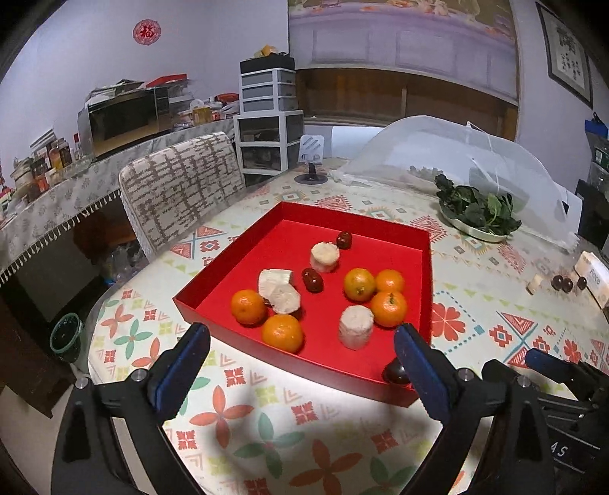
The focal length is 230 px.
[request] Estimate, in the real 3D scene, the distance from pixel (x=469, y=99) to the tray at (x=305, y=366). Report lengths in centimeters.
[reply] 171 cm.
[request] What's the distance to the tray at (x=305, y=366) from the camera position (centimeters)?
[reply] 16 cm.
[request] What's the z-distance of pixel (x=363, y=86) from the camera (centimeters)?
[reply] 125 cm.
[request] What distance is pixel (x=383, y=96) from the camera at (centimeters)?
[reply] 122 cm.
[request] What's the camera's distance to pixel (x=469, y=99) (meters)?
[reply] 0.94 m.
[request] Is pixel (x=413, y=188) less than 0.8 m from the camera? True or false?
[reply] True.
